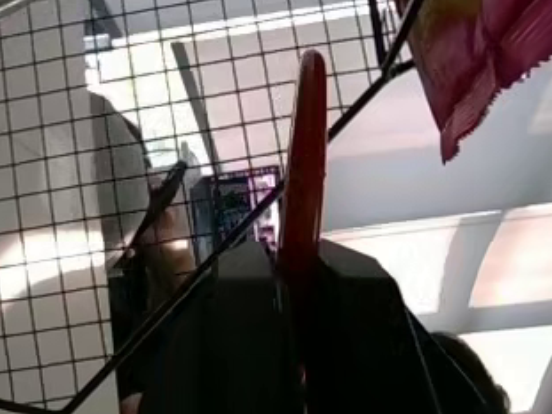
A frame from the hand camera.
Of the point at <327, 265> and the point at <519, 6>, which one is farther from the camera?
point at <519, 6>
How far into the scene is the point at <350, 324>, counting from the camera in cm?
7.2
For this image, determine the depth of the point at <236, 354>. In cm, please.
6.9
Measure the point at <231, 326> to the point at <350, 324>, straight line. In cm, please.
1.2
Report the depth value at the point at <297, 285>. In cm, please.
8.8
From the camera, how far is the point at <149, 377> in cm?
7.0
